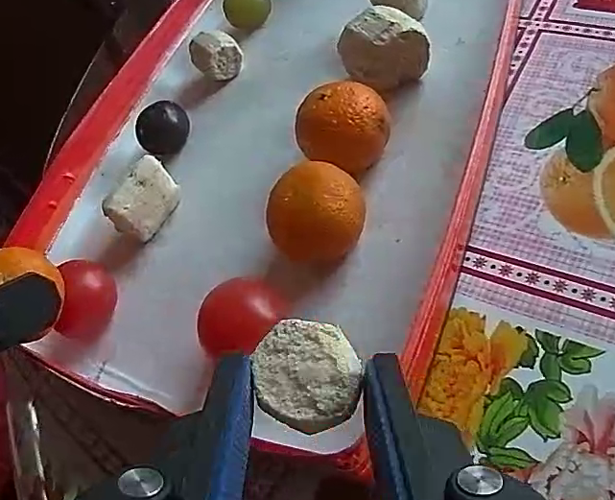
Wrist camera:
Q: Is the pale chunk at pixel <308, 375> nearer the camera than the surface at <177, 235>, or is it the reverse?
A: the pale chunk at pixel <308, 375>
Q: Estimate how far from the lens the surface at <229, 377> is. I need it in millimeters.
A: approximately 110 millimeters
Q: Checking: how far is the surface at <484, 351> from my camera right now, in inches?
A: approximately 6.6 inches
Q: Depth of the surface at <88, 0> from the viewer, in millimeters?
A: approximately 687 millimeters
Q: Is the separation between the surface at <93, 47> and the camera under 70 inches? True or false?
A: true
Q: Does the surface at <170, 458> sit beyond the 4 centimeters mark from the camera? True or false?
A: true
